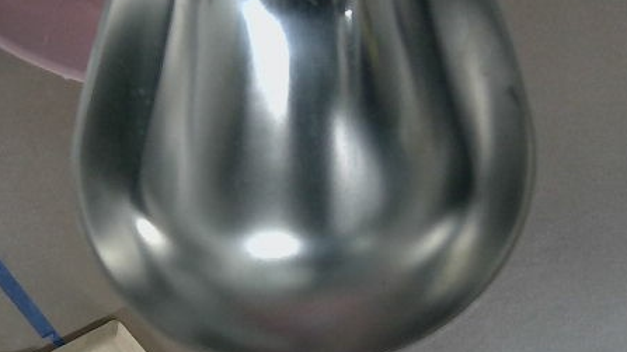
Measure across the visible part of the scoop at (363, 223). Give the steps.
Physical span ≈ 8.1 cm
Edge pixels: (84, 223), (519, 223)
Span in the image = 519 − 84 = 435 px
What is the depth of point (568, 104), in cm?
33.1
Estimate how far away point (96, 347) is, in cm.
37.1
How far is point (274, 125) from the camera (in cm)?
10.3
